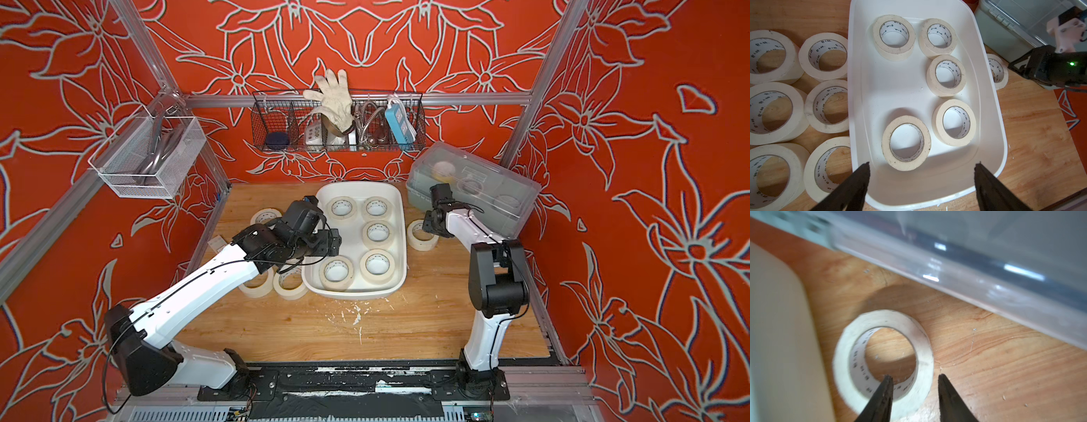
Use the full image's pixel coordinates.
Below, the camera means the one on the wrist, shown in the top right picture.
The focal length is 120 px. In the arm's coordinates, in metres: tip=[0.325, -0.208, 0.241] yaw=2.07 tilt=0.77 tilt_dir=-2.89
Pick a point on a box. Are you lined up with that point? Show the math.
Box: at (994, 131)
Where the gripper would land, going straight down: (900, 147)
Gap right in the image ≈ 0.227 m
Gap up in the image ≈ 0.034 m
Image right, in the arm's axes = (cos(yaw), sin(yaw)) = (cos(2.07), sin(2.07)) = (-0.479, 0.878)
Image up, in the arm's axes = (-sin(yaw), cos(yaw)) = (-0.878, -0.479)
Move = gap right × image right + gap up × image up = 0.227 × (-0.479, 0.878) + 0.034 × (-0.878, -0.479) = (-0.139, 0.183) m
Target = tip + move = (0.325, -0.208) + (-0.139, 0.183) = (0.186, -0.025) m
Length of the move = √((-0.139)² + 0.183²) = 0.230 m
Lined up (within 0.02 m)? 0.230 ≥ 0.02, so no
